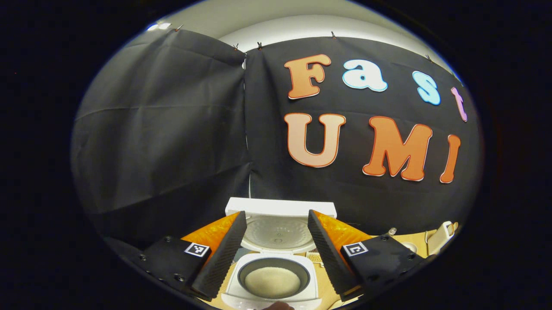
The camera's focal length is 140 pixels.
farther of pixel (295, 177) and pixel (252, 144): pixel (252, 144)
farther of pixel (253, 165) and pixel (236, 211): pixel (253, 165)
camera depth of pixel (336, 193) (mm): 654
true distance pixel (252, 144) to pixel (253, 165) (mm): 163
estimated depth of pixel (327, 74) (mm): 584
